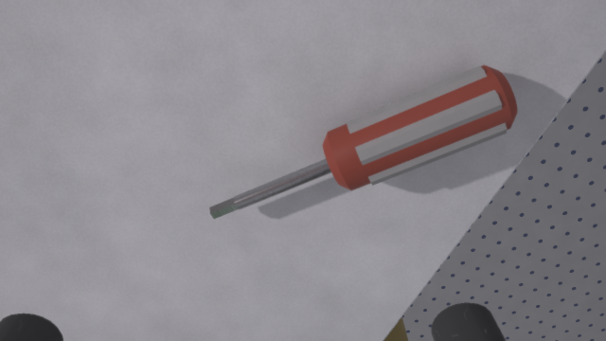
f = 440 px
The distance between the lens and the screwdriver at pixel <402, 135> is 128 millimeters.
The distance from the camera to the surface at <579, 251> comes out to 1293 millimeters.
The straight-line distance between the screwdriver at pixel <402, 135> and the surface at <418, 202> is 45 millimeters.
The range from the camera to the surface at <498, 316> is 1422 millimeters.
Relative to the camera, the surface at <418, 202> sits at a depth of 164 millimeters.
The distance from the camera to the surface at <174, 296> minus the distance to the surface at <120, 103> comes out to 42 millimeters.
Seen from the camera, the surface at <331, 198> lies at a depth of 164 millimeters.
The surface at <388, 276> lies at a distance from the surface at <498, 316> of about 1443 millimeters.
